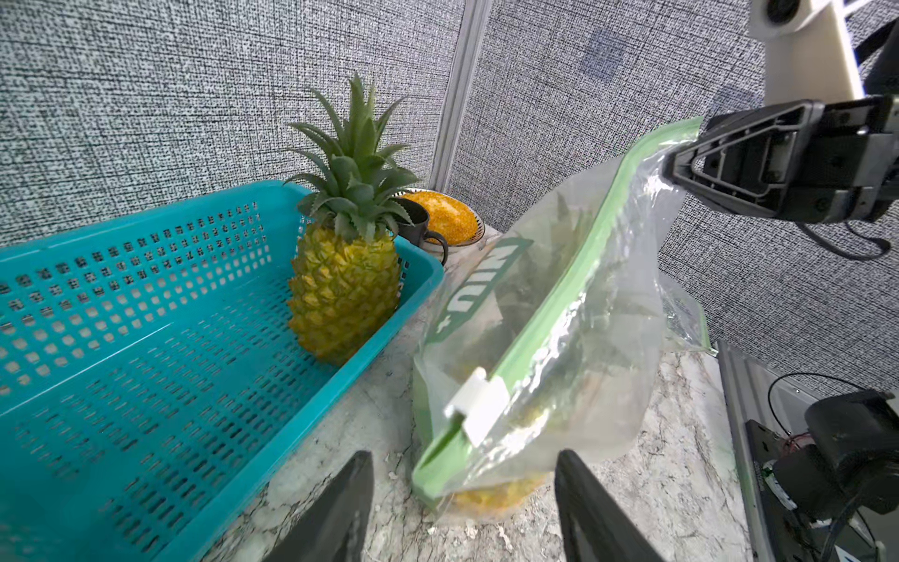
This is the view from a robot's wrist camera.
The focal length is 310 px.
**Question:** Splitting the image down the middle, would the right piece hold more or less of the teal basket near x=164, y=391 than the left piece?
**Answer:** less

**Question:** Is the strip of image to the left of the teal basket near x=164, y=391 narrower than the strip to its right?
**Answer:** yes

